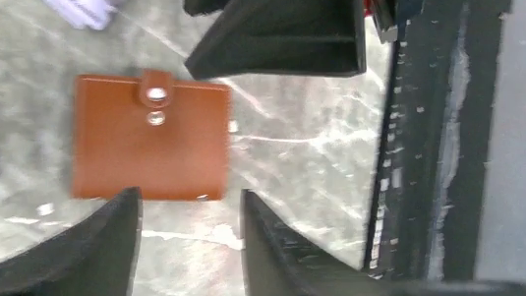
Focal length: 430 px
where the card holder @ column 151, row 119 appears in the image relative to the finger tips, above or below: above
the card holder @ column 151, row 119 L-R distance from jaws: 3.2cm left
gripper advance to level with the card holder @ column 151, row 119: 11.1cm
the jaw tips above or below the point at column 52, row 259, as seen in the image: above
